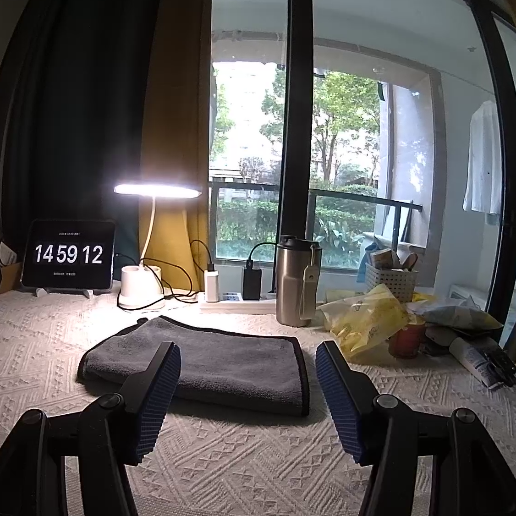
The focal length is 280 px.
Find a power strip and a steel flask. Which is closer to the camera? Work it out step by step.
Power strip: at (233, 302), depth ≈ 58.6 cm
Steel flask: at (295, 288), depth ≈ 51.7 cm
Depths: 51.7 < 58.6
Closer to the camera: steel flask
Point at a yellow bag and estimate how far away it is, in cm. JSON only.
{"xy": [366, 320], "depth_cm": 39.1}
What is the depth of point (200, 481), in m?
0.186
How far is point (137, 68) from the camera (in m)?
0.511
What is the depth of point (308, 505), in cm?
16.3
